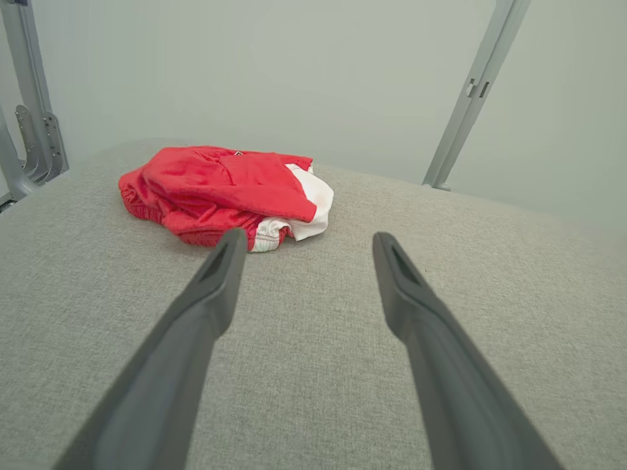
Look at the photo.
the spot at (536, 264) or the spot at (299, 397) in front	the spot at (299, 397)
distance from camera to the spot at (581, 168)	0.79m
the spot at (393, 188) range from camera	0.46m
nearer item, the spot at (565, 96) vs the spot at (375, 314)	the spot at (375, 314)
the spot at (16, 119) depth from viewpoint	0.66m
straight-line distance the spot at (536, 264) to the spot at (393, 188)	0.19m
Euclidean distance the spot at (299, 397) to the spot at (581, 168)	0.93m
